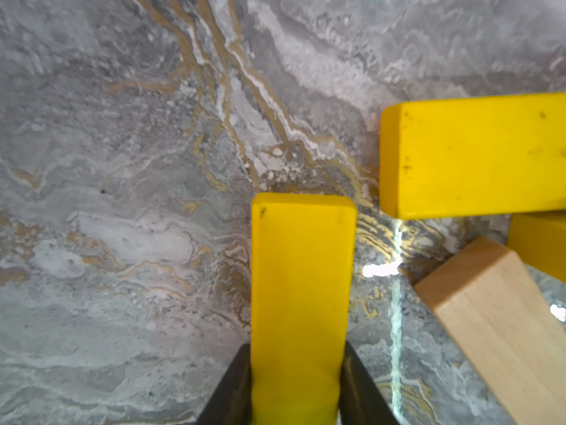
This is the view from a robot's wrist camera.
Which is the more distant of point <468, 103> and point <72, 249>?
point <72, 249>
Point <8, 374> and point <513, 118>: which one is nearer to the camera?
point <513, 118>
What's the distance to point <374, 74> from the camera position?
approx. 75 mm
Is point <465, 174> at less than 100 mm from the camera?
yep
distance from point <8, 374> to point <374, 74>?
approx. 169 mm
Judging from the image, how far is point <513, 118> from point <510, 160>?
approx. 10 mm
